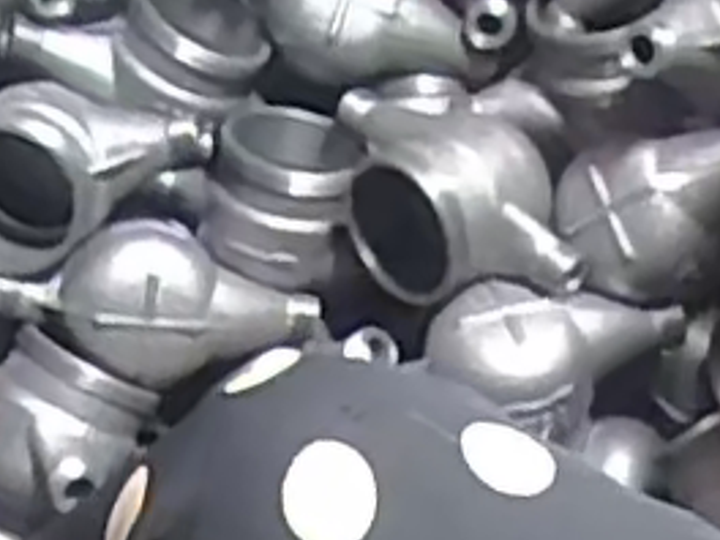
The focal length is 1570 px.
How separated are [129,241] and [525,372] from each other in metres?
0.206

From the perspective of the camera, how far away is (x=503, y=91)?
0.826 metres

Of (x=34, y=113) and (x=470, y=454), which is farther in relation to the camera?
(x=34, y=113)

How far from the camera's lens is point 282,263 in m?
0.821

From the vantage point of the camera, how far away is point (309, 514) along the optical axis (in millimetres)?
373

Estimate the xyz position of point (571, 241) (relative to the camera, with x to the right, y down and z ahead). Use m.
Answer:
(0.106, -0.014, 0.781)

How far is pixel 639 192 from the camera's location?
0.760 metres

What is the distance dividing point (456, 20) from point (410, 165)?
0.398ft

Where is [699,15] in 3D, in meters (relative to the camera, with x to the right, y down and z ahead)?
(0.159, -0.119, 0.726)

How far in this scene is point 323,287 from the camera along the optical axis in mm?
838

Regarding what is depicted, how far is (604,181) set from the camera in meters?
0.766

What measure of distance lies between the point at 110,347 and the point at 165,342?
2.7cm

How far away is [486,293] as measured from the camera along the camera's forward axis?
77.7cm

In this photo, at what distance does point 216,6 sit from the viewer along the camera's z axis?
2.784 feet

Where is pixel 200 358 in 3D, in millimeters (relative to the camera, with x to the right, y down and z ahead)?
(-80, 45, 794)

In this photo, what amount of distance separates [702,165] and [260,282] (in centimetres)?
23.8

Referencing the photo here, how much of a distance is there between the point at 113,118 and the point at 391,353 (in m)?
0.184

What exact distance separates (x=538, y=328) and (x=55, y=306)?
0.783 feet

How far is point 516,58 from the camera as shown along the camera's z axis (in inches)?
32.85
